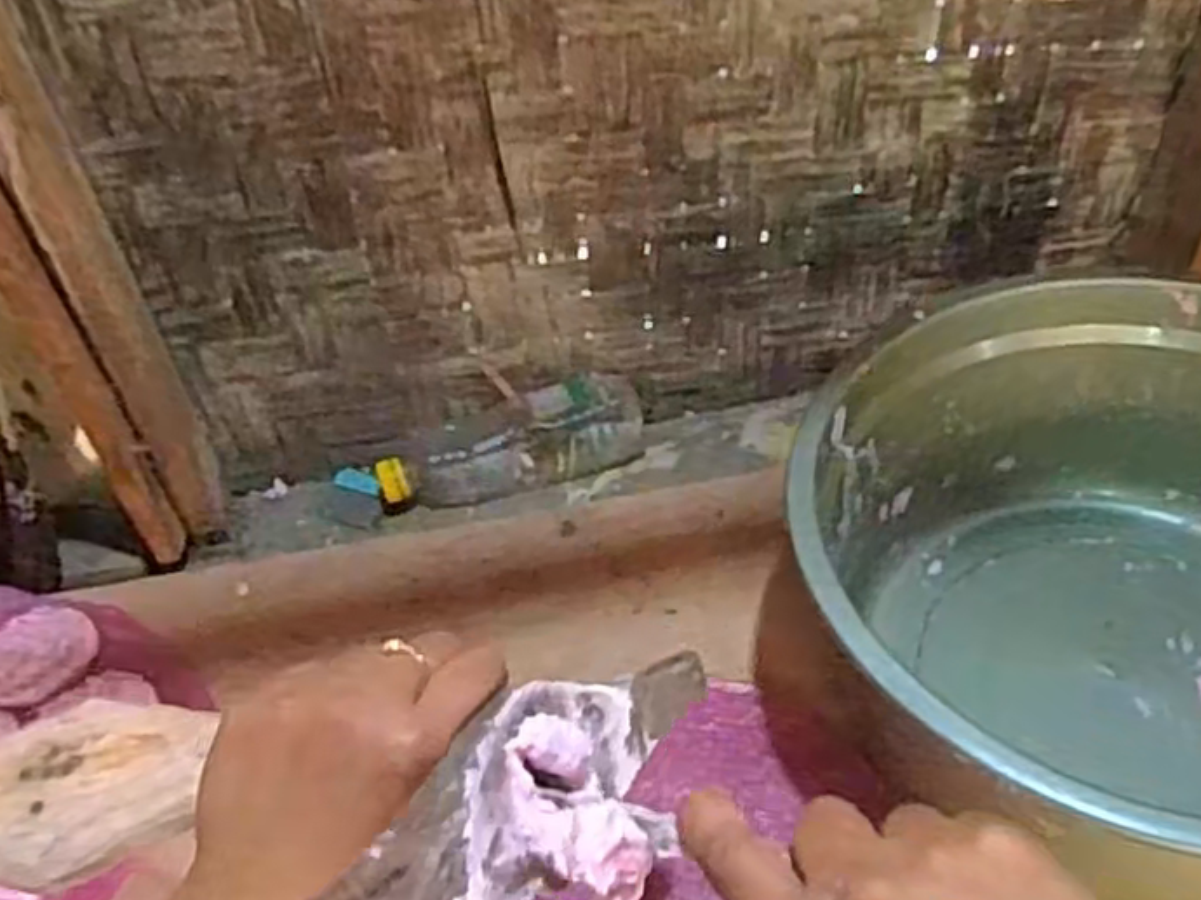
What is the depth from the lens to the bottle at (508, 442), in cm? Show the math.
Edges: (410, 486), (642, 408)
Actual span across the line of sight ≈ 21.0 cm
Span in pixels = √((642 - 410)² + (486 - 408)²) = 245 px
Focal length ≈ 1170 px
Distance = focal length × actual span / span in pixels = 1170 × 21.0 / 245 = 100.3 cm
